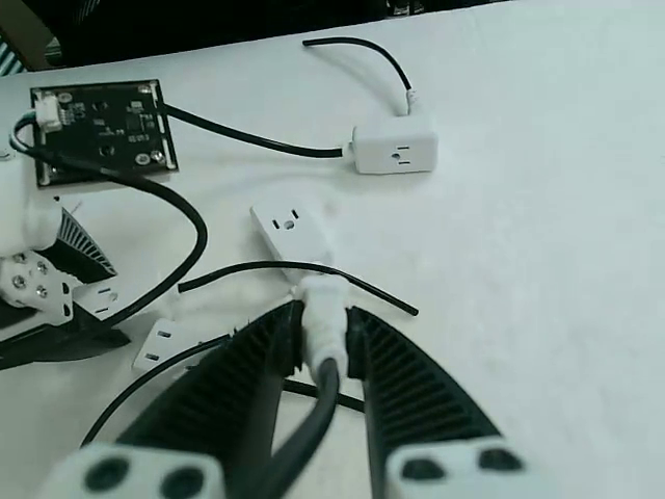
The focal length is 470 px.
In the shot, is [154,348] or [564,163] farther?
[564,163]

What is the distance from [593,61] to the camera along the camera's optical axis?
13.26 inches

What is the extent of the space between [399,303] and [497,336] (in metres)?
0.050

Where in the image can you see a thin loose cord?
[382, 295]

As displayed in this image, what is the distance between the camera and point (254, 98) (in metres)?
0.356

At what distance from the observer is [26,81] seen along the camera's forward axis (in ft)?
1.330

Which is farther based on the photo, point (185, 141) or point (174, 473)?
point (185, 141)

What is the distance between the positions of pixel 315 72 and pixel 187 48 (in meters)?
0.164

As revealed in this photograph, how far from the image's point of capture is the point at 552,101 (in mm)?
319

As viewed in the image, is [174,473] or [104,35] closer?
[174,473]

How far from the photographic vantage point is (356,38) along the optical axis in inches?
14.65

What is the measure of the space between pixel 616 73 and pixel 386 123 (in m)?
0.177

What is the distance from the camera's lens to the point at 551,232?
0.853ft

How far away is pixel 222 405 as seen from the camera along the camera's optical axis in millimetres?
92

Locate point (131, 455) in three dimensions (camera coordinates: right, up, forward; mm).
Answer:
(-33, -32, 74)

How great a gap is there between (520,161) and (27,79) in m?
0.412

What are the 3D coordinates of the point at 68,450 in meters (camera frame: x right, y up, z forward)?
(-0.127, -0.094, 0.219)

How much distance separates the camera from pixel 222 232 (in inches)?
11.21
